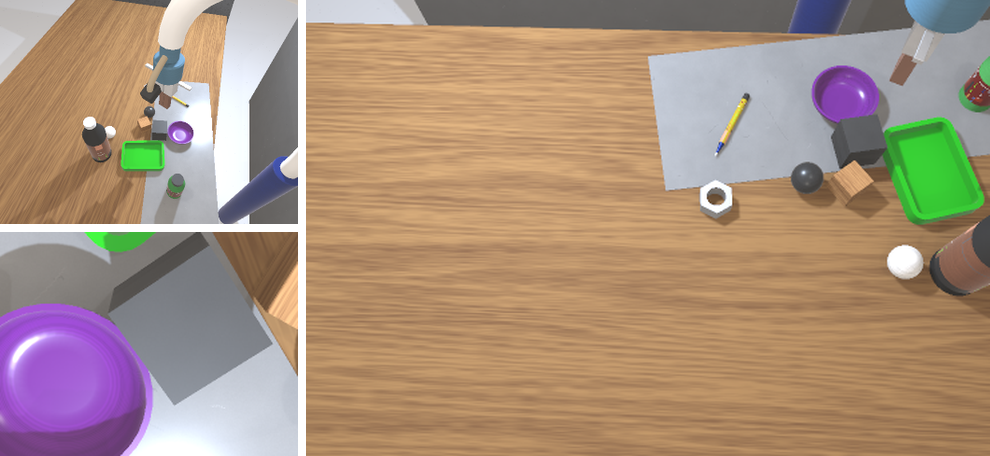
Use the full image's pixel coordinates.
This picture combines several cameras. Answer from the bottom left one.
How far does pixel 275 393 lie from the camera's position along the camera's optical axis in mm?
293

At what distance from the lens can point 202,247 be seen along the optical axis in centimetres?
22.8

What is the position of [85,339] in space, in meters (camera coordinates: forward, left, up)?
(0.280, 0.030, 0.002)

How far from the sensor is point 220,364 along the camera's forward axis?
0.783ft

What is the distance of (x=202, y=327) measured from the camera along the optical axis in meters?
0.234

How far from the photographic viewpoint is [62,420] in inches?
11.51

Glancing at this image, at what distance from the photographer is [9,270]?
274 mm

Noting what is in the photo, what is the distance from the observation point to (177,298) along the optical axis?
23.1 centimetres

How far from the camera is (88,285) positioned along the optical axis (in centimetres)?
27.6

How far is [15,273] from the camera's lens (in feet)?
0.901
